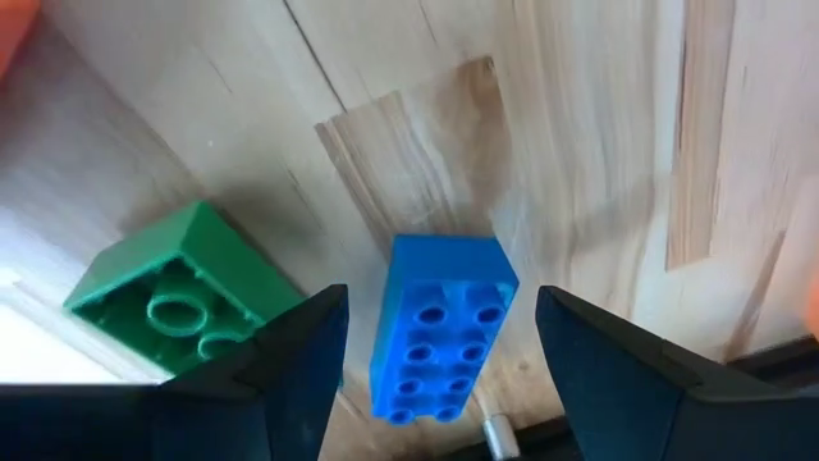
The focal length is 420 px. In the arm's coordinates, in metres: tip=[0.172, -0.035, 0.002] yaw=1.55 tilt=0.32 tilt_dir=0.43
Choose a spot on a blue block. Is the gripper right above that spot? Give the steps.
Blue block: at (438, 325)
Spot straight below the gripper: (450, 306)
Error right in the image ≈ -0.004 m
Error up in the image ≈ -0.006 m
Image right, in the arm's axes = (cos(yaw), sin(yaw)) = (cos(1.55), sin(1.55)) = (0.021, 1.000)
Image up, in the arm's axes = (-sin(yaw), cos(yaw)) = (-1.000, 0.021)
Move = error right × image right + error up × image up = -0.004 × (0.021, 1.000) + (-0.006) × (-1.000, 0.021) = (0.006, -0.004) m
New position = tip + move = (0.172, -0.035) + (0.006, -0.004) = (0.178, -0.039) m
Distance to move = √(0.006² + (-0.004)²) = 0.007 m
Lined up (within 0.02 m)? 0.007 < 0.02, so yes
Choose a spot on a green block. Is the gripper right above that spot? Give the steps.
Green block: at (173, 301)
Spot straight below the gripper: (450, 306)
Error right in the image ≈ -0.067 m
Error up in the image ≈ 0.010 m
Image right, in the arm's axes = (cos(yaw), sin(yaw)) = (cos(1.55), sin(1.55)) = (0.021, 1.000)
Image up, in the arm's axes = (-sin(yaw), cos(yaw)) = (-1.000, 0.021)
Move = error right × image right + error up × image up = -0.067 × (0.021, 1.000) + 0.010 × (-1.000, 0.021) = (-0.011, -0.067) m
New position = tip + move = (0.172, -0.035) + (-0.011, -0.067) = (0.161, -0.102) m
Distance to move = √((-0.011)² + (-0.067)²) = 0.068 m
Lined up (within 0.02 m)? 0.068 ≥ 0.02, so no
